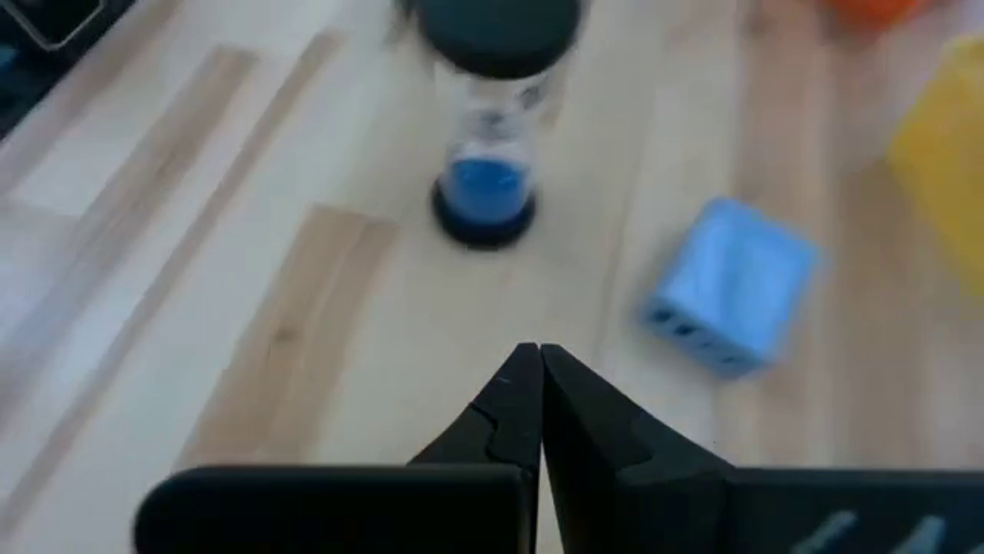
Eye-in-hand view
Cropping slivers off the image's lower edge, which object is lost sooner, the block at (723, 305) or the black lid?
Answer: the block
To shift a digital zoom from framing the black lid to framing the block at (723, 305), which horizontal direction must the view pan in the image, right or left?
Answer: right
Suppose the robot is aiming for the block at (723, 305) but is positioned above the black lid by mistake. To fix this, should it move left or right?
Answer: right
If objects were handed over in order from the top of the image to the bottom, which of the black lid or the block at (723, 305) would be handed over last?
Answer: the block
